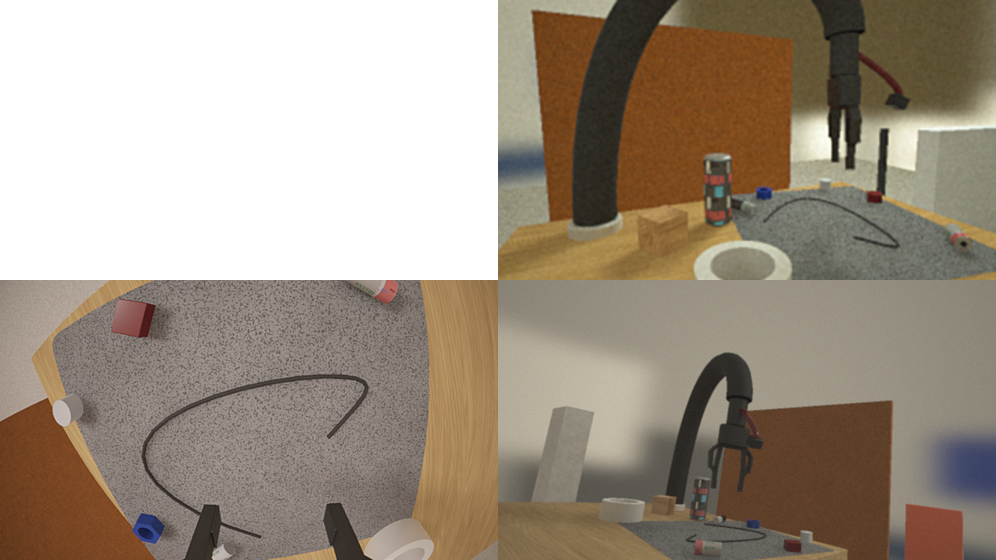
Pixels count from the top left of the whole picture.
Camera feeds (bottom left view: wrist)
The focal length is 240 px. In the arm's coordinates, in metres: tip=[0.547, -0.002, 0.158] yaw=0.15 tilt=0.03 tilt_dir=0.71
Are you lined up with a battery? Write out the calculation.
Battery: pixel (222, 554)
Going straight down, the gripper lands at: (266, 437)
Gap right in the picture ≈ -0.059 m
Gap up in the picture ≈ -0.167 m
Picture right, in the arm's axes = (cos(yaw), sin(yaw)) = (cos(0.15), sin(0.15)) = (0.989, 0.149)
Picture up, in the arm's axes = (-sin(yaw), cos(yaw)) = (-0.149, 0.989)
Move = gap right · picture right + gap up · picture up = -0.059 · (0.989, 0.149) + (-0.167) · (-0.149, 0.989) = (-0.033, -0.174) m
Goal = tip + move = (0.547, -0.002) + (-0.033, -0.174) = (0.514, -0.176) m
Distance to move = √((-0.033)² + (-0.174)²) = 0.177 m
Lined up (within 0.02 m)? 0.177 ≥ 0.02, so no
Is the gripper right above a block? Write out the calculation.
Block: pixel (133, 317)
Going straight down, the gripper lands at: (266, 437)
Gap right in the picture ≈ -0.119 m
Gap up in the picture ≈ 0.129 m
Picture right, in the arm's axes = (cos(yaw), sin(yaw)) = (cos(0.15), sin(0.15)) = (0.989, 0.149)
Picture up, in the arm's axes = (-sin(yaw), cos(yaw)) = (-0.149, 0.989)
Move = gap right · picture right + gap up · picture up = -0.119 · (0.989, 0.149) + 0.129 · (-0.149, 0.989) = (-0.137, 0.110) m
Goal = tip + move = (0.547, -0.002) + (-0.137, 0.110) = (0.410, 0.108) m
Distance to move = √((-0.137)² + 0.110²) = 0.176 m
Lined up (within 0.02 m)? 0.176 ≥ 0.02, so no
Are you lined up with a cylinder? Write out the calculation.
Cylinder: pixel (68, 409)
Going straight down, the gripper lands at: (266, 437)
Gap right in the picture ≈ -0.218 m
Gap up in the picture ≈ 0.049 m
Picture right, in the arm's axes = (cos(yaw), sin(yaw)) = (cos(0.15), sin(0.15)) = (0.989, 0.149)
Picture up, in the arm's axes = (-sin(yaw), cos(yaw)) = (-0.149, 0.989)
Move = gap right · picture right + gap up · picture up = -0.218 · (0.989, 0.149) + 0.049 · (-0.149, 0.989) = (-0.223, 0.016) m
Goal = tip + move = (0.547, -0.002) + (-0.223, 0.016) = (0.324, 0.014) m
Distance to move = √((-0.223)² + 0.016²) = 0.224 m
Lined up (within 0.02 m)? 0.224 ≥ 0.02, so no
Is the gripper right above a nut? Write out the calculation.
Nut: pixel (150, 524)
Going straight down, the gripper lands at: (266, 437)
Gap right in the picture ≈ -0.151 m
Gap up in the picture ≈ -0.116 m
Picture right, in the arm's axes = (cos(yaw), sin(yaw)) = (cos(0.15), sin(0.15)) = (0.989, 0.149)
Picture up, in the arm's axes = (-sin(yaw), cos(yaw)) = (-0.149, 0.989)
Move = gap right · picture right + gap up · picture up = -0.151 · (0.989, 0.149) + (-0.116) · (-0.149, 0.989) = (-0.132, -0.137) m
Goal = tip + move = (0.547, -0.002) + (-0.132, -0.137) = (0.415, -0.139) m
Distance to move = √((-0.132)² + (-0.137)²) = 0.190 m
Lined up (within 0.02 m)? 0.190 ≥ 0.02, so no
